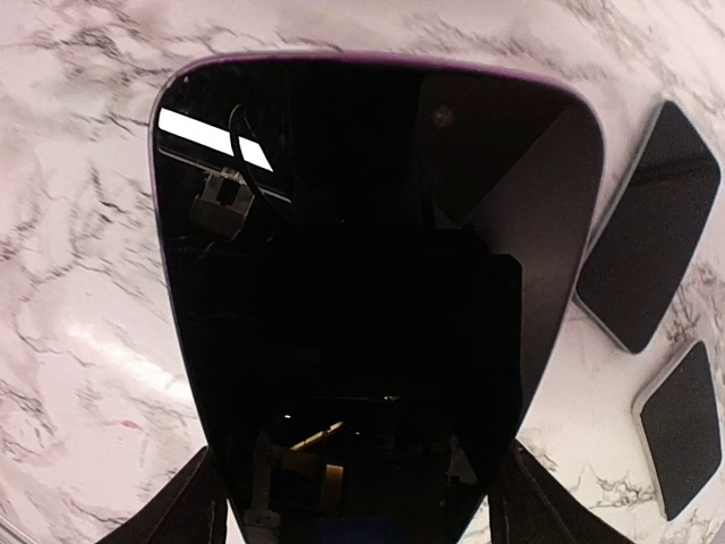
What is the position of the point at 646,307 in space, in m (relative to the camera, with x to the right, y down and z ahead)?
(0.159, 0.021, 0.170)

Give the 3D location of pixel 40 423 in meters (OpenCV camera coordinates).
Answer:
(-0.174, 0.085, 0.156)

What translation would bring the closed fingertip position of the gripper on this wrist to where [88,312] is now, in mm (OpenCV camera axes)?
(-128, -31, 63)

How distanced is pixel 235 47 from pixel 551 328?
17.4 cm

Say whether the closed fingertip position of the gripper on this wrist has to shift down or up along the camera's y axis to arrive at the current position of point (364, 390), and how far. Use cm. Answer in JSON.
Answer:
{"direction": "up", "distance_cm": 2.9}

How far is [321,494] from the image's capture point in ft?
0.287

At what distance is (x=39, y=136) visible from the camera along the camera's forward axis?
150 millimetres

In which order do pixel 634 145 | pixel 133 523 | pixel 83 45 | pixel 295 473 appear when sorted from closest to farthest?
pixel 133 523 → pixel 295 473 → pixel 83 45 → pixel 634 145

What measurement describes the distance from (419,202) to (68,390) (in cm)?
19.9

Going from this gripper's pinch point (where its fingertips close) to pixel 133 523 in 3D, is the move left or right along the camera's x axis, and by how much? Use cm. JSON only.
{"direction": "left", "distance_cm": 4.3}

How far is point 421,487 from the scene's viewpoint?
3.39 inches

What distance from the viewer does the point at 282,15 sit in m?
0.158

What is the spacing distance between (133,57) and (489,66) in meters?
0.177

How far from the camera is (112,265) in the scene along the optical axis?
157 millimetres

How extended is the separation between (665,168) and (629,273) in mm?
69

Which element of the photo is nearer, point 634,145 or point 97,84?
point 97,84

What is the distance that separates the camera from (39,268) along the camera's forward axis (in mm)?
154

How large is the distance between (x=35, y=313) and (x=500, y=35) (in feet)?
0.915

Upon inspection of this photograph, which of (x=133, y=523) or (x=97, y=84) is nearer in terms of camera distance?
(x=133, y=523)

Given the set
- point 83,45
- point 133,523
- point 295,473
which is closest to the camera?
point 133,523

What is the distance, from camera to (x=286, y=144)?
52 mm

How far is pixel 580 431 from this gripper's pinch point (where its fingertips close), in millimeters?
157

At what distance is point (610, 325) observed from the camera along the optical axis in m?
0.169

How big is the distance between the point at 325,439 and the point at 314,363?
0.069 feet

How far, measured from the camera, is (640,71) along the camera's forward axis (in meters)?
0.174

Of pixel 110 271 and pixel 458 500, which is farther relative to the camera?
pixel 110 271

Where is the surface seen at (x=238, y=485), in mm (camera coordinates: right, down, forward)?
(-30, 56, 88)
